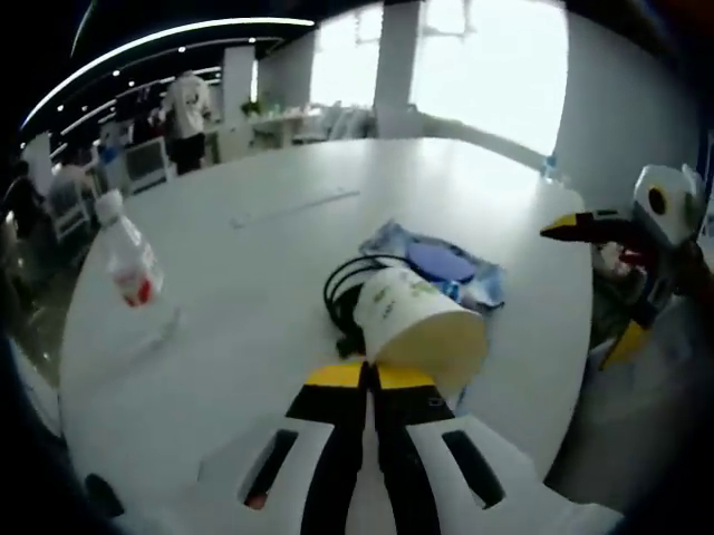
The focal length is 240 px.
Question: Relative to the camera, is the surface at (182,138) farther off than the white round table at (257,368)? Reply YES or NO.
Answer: YES

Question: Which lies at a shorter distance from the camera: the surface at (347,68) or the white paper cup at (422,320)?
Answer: white paper cup at (422,320)

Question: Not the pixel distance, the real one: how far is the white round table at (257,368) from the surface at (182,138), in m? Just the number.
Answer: 2.464

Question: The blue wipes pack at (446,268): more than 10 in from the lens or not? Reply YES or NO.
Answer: YES

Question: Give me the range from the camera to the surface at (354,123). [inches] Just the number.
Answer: 82.9

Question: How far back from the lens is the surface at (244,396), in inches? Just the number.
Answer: 6.7

